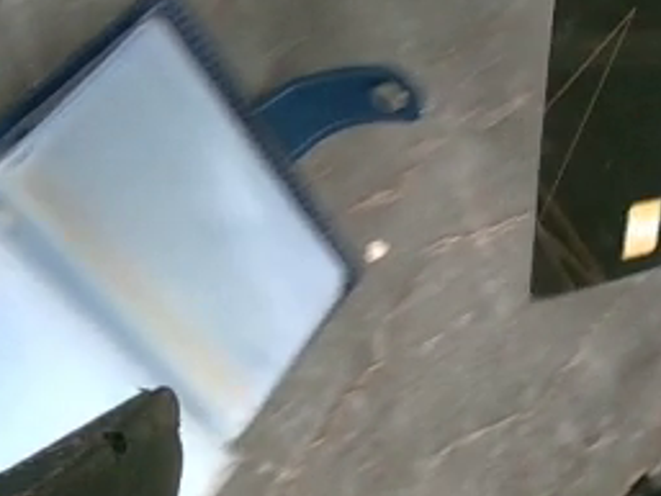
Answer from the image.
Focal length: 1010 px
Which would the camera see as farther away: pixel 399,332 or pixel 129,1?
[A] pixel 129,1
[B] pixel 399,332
B

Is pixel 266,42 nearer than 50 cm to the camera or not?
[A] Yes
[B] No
A

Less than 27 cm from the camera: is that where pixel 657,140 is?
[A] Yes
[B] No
A

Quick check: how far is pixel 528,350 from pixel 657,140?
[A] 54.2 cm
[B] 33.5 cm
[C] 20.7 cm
C

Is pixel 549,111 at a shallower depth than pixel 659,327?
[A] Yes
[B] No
A

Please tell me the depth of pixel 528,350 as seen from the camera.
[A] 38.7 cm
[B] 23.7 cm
A

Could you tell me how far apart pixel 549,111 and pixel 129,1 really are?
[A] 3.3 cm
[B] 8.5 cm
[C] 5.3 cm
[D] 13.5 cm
D

